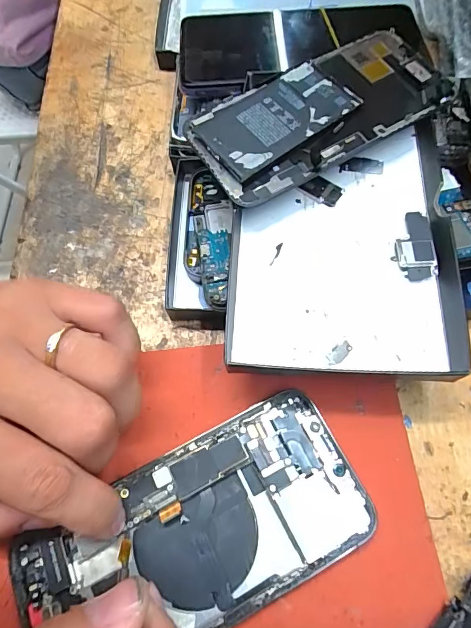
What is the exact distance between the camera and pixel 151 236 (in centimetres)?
25.0

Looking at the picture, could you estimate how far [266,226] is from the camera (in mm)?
216

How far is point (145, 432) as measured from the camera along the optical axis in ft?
0.664

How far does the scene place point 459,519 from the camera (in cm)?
18.5

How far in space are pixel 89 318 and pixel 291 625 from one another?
15.1cm

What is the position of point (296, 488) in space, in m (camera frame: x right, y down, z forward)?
(0.027, 0.078, 0.183)

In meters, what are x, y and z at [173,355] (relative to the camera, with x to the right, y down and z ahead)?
(-0.032, 0.022, 0.216)

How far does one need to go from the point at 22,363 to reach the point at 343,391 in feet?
0.467

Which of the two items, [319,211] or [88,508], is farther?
[319,211]

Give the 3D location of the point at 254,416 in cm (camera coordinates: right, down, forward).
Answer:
(0.9, 4.9, 19.6)

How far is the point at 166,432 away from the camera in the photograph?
202 millimetres

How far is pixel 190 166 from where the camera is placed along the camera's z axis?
254 mm

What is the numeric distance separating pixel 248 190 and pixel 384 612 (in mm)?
195

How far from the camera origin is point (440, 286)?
0.194 metres

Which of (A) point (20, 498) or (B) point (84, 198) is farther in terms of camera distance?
(B) point (84, 198)

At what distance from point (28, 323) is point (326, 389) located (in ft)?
0.449

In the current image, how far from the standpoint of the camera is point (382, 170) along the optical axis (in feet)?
0.734

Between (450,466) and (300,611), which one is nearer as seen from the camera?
(300,611)

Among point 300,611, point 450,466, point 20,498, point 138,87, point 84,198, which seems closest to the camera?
point 20,498

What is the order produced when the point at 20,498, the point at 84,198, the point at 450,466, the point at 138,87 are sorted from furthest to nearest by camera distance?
the point at 138,87
the point at 84,198
the point at 450,466
the point at 20,498

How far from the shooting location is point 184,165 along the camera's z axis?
25.4 cm

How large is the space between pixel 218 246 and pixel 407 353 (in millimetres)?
111

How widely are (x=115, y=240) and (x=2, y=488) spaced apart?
0.493 ft
